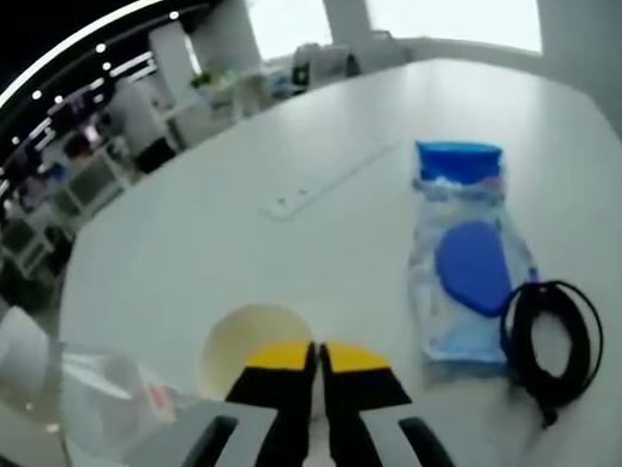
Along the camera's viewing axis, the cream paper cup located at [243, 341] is 0.126 metres out.
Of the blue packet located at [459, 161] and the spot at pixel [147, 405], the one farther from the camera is the blue packet located at [459, 161].
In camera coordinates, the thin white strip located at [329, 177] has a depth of 0.383 metres.
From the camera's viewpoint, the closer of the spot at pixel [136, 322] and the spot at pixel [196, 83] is the spot at pixel [136, 322].
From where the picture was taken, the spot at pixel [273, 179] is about 0.420 metres away.
